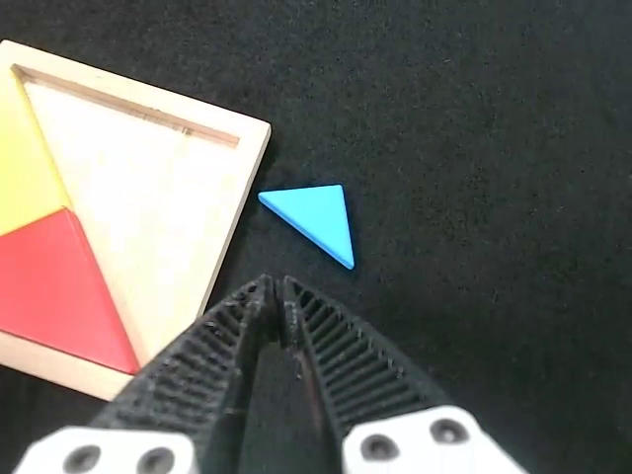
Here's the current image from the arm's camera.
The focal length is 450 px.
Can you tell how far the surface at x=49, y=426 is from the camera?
Depth: 6.2 inches.
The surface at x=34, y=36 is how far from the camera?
Close to 7.9 inches.
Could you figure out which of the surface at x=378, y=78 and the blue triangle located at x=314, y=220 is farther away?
That's the surface at x=378, y=78.
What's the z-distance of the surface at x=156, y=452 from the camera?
2.9 inches from the camera.
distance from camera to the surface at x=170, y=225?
Roughly 7.0 inches.
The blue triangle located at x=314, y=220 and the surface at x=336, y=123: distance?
roughly 1.9 inches
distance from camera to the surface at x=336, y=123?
7.8 inches.
